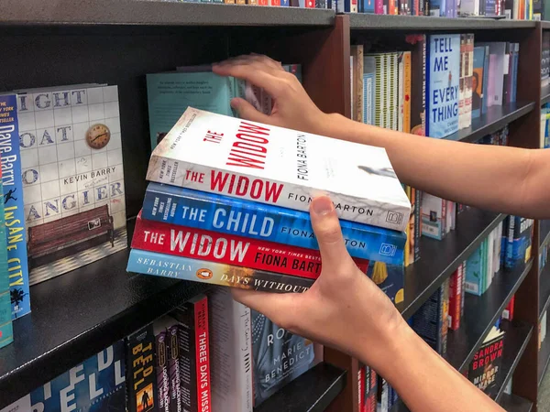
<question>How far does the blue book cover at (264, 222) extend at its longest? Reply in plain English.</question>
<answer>The true length of the blue book cover at (264, 222), not its pixel size, is 0.200 m.</answer>
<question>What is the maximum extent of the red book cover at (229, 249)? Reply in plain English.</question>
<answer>At full length, the red book cover at (229, 249) measures close to 0.180 m.</answer>
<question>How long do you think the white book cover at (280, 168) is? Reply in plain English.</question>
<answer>The longest visible dimension of the white book cover at (280, 168) is 0.195 m.</answer>
